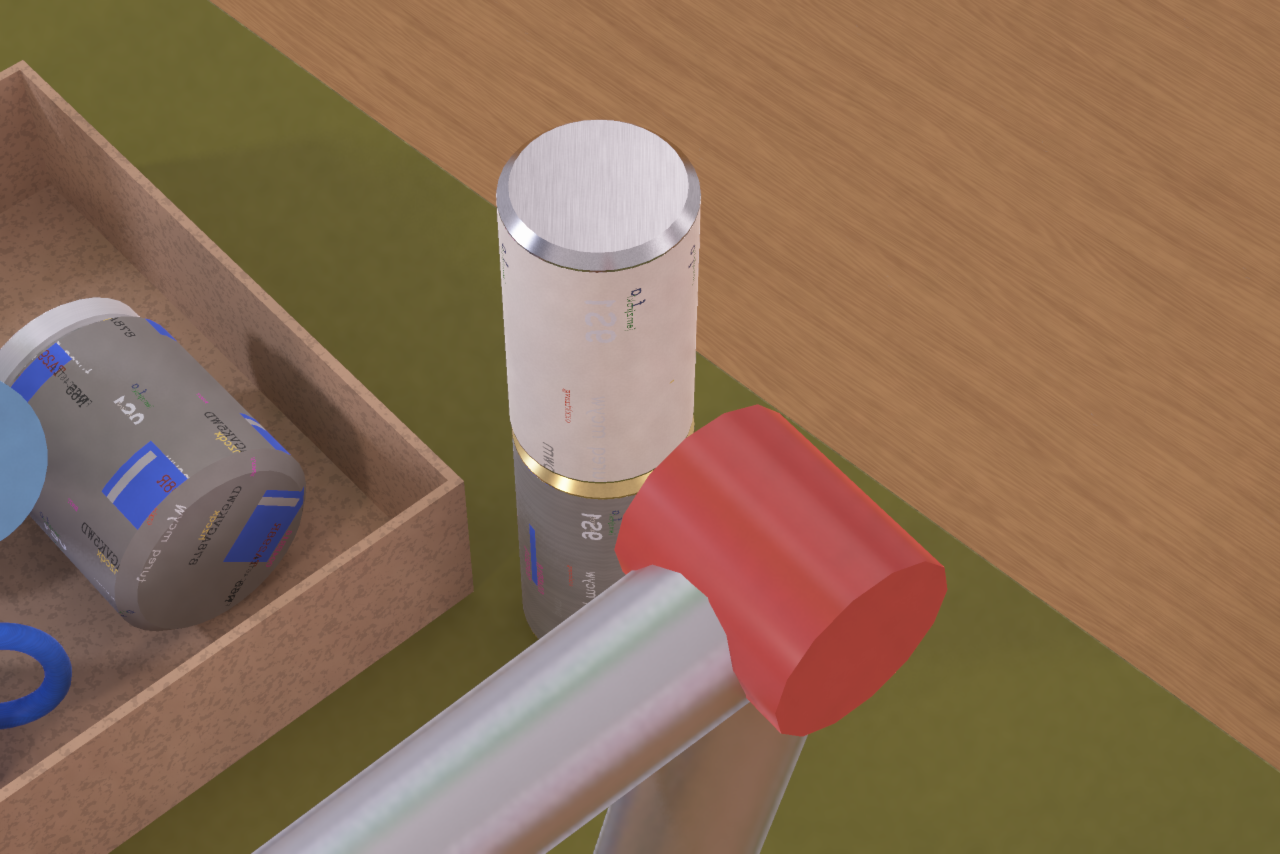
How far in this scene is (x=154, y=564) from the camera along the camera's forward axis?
3.028 ft

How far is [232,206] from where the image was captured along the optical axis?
44.08 inches

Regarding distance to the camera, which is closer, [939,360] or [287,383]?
[287,383]

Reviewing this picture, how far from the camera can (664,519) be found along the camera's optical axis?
0.565m

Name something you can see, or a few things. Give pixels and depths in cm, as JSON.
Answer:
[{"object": "jar", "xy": [150, 466], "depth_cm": 91.9}]

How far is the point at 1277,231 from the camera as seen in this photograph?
2001 millimetres

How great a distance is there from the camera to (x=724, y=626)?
1.826ft

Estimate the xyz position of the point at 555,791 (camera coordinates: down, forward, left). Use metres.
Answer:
(0.082, 0.560, 0.019)

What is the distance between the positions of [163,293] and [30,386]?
144 millimetres

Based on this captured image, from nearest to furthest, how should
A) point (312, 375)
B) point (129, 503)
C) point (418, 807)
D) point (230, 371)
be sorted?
point (418, 807), point (129, 503), point (312, 375), point (230, 371)

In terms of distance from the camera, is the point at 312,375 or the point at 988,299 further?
the point at 988,299

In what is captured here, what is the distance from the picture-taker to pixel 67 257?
1097 millimetres

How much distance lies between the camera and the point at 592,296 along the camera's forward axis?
79.1cm

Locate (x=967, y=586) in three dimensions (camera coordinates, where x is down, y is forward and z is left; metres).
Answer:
(0.064, 0.997, -0.132)

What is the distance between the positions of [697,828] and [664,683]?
0.221ft

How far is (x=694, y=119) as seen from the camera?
2074 millimetres

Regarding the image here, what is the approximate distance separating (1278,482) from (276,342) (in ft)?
3.461

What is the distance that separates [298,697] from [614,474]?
171mm
